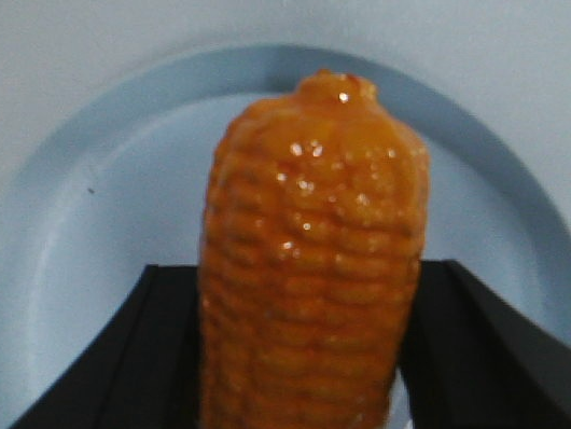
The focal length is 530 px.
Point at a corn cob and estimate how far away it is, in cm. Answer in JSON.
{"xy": [314, 218], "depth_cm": 8.4}
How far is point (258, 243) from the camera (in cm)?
8.6
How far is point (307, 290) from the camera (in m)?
0.085
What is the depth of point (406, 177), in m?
0.090
